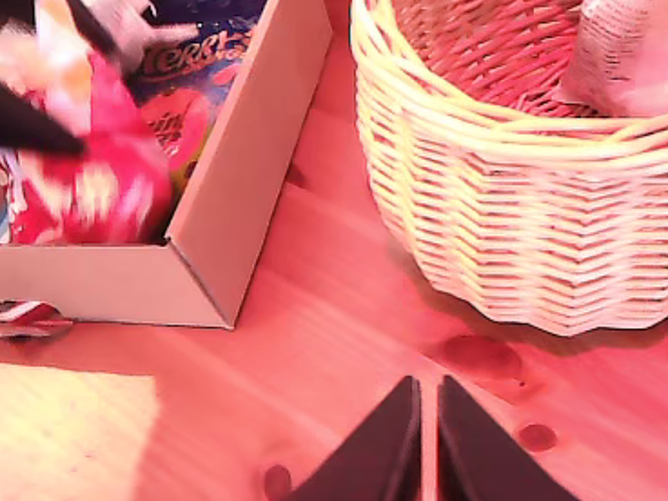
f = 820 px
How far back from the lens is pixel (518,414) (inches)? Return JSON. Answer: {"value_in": 12.2}
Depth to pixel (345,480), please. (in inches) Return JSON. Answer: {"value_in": 3.8}
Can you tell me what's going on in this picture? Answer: A woven basket and an open cardboard box holding colourful packages sit on a knotty wooden surface, with dark gripper fingers at the edge of the view.
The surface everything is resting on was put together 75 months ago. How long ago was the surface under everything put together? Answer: 75 months ago
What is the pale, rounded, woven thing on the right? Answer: A wicker basket
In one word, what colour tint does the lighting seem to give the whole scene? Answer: Pink
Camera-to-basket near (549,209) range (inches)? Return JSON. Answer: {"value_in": 9.8}
